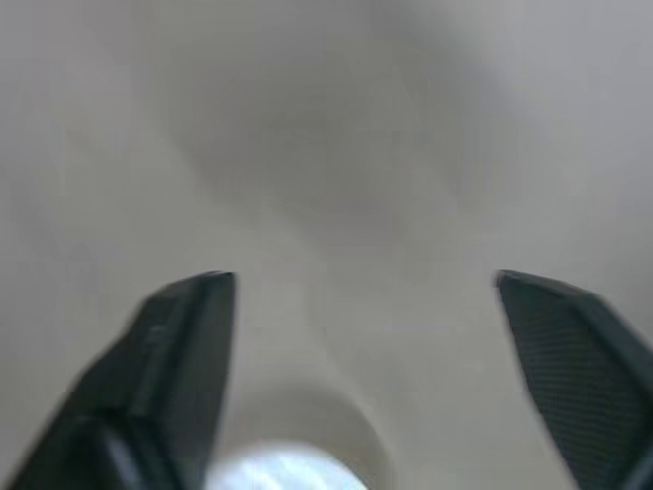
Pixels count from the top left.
| the spot at (517, 347) depth estimate | 9cm |
| more distant of the spot at (509, 342) / the spot at (556, 422) | the spot at (509, 342) |
| the spot at (516, 307) depth estimate | 9cm |
| 3D distance between the spot at (517, 347) and the spot at (560, 417) | 2cm |
| estimated 3D distance, the spot at (578, 336) to the spot at (168, 292) | 7cm |
| the spot at (578, 336) z distance from camera | 7cm |
| distance from camera to the spot at (560, 417) | 7cm |
